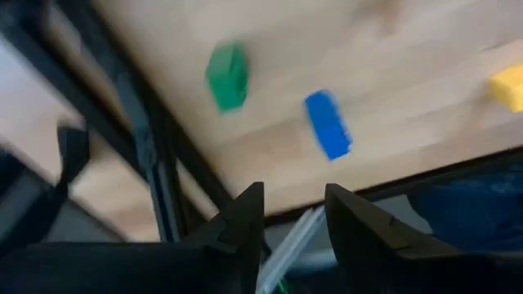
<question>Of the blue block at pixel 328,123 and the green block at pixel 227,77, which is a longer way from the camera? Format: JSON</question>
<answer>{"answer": "blue block"}</answer>
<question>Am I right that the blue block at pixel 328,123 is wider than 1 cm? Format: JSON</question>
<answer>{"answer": true}</answer>
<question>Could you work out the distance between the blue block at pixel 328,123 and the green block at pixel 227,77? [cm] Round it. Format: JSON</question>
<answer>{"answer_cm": 9}</answer>
